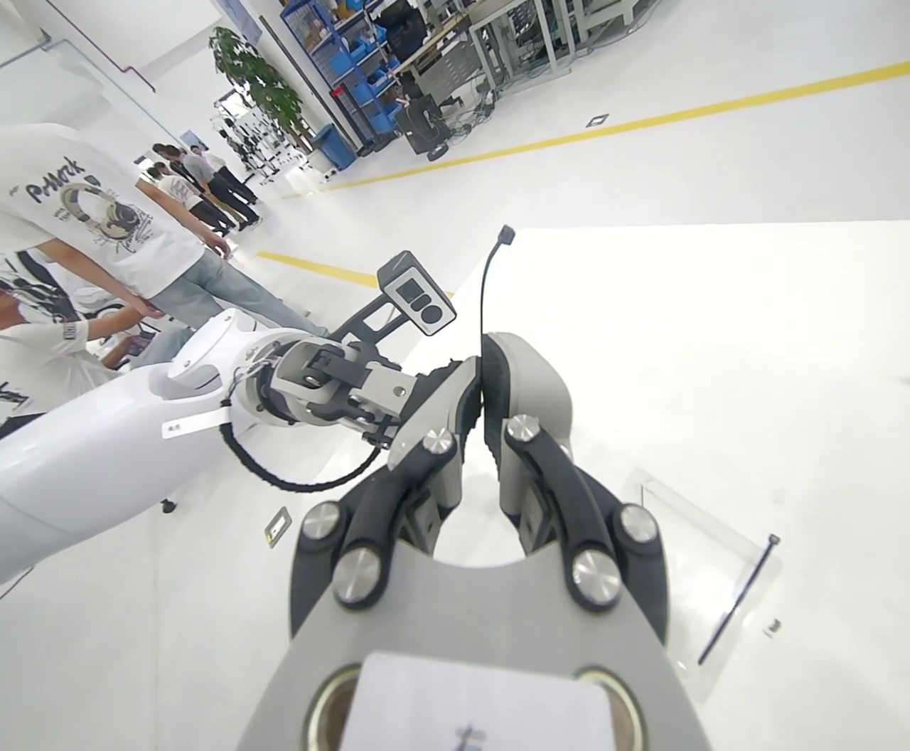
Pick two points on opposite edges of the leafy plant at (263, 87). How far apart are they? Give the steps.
Physical size ≈ 50.6 cm
Endpoints: (252, 100), (278, 72)
Apparent size = √((278 − 252)² + (100 − 72)²) = 38 px
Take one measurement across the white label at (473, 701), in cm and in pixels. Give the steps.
Physical size ≈ 3.6 cm
Endpoints: (353, 701), (608, 701)
Apparent size = 608 − 353 = 255 px
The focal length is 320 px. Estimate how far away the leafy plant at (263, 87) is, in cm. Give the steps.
Depth = focal length × physical size / apparent size = 320 × 50.6 / 38 = 426.1 cm
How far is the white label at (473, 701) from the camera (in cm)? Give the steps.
Depth = focal length × physical size / apparent size = 320 × 3.6 / 255 = 4.5 cm
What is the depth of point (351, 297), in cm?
239.6
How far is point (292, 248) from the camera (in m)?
3.791
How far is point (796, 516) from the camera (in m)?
0.225
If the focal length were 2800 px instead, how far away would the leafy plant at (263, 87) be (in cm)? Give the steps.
Depth = focal length × physical size / apparent size = 2800 × 50.6 / 38 = 3728.4 cm
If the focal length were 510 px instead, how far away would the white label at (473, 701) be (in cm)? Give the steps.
Depth = focal length × physical size / apparent size = 510 × 3.6 / 255 = 7.2 cm
